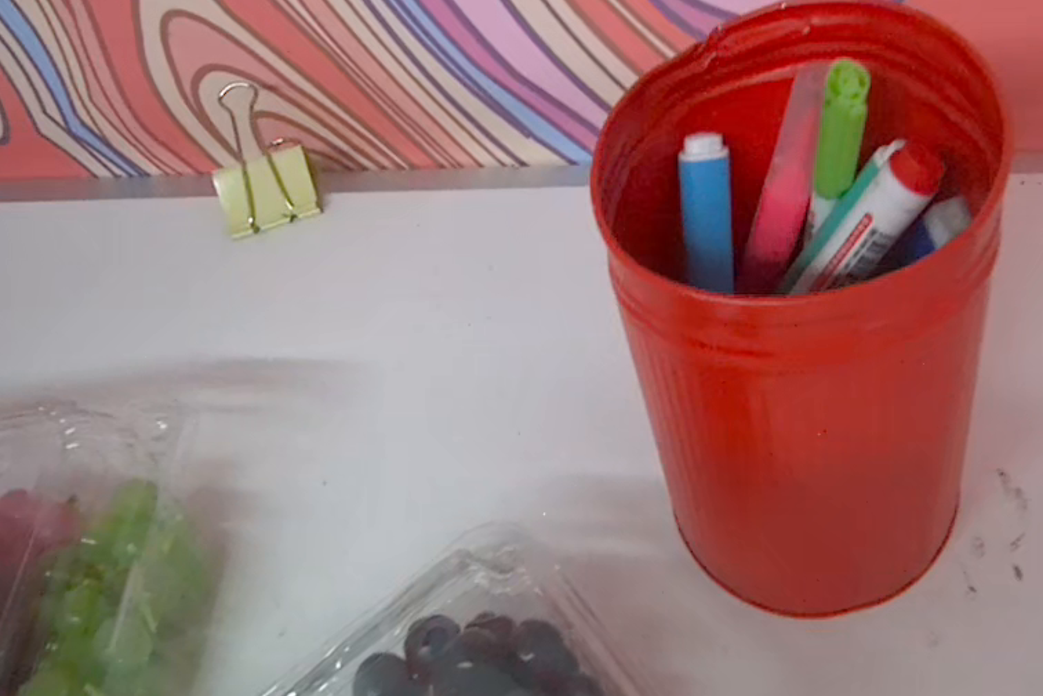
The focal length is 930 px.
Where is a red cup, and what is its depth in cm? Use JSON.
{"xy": [806, 399], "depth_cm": 23.9}
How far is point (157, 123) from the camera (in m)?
0.548
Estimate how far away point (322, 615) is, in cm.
36.9
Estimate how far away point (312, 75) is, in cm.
50.3
